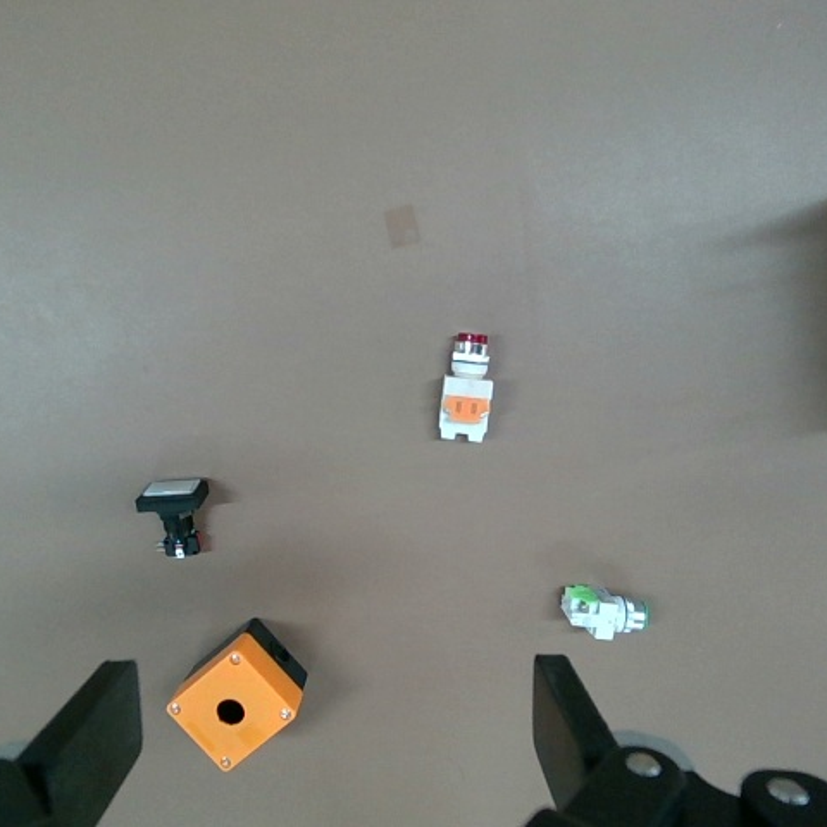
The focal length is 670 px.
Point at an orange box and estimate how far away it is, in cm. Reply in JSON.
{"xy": [242, 696], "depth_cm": 50.5}
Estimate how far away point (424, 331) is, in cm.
52.9
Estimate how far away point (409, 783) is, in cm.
58.4
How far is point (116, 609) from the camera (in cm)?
57.2
